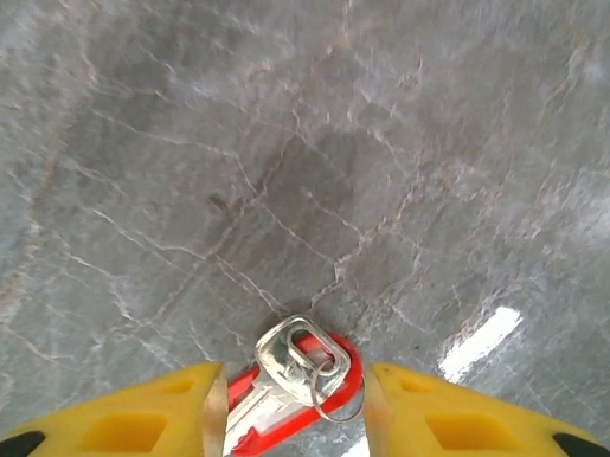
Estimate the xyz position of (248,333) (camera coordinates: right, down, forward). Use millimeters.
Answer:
(-16, 30, 134)

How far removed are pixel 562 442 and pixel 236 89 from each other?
0.11 m

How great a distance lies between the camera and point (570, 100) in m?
0.13

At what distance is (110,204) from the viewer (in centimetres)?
13.0

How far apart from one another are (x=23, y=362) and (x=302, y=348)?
8.3cm

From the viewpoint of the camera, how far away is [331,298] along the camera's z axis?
0.13 meters

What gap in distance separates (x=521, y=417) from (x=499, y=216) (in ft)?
0.23

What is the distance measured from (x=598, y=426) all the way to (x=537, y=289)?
0.147 ft

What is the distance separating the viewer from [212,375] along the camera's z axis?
0.271ft

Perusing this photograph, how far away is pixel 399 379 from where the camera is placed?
0.08m

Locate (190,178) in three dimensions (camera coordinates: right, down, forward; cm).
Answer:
(-3.2, -1.4, 12.9)

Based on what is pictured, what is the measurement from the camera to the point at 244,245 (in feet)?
0.43

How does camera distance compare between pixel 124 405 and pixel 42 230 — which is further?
pixel 42 230

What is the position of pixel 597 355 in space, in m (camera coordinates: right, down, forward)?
(0.084, 0.036, 0.135)

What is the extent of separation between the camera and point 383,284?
0.13 meters

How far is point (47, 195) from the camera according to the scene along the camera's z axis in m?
0.13

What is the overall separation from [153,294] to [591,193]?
0.416 ft

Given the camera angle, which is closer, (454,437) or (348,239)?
(454,437)

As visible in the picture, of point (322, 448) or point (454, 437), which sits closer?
point (454, 437)

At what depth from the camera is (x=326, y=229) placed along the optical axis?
0.13m

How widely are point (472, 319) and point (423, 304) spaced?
1.5 centimetres
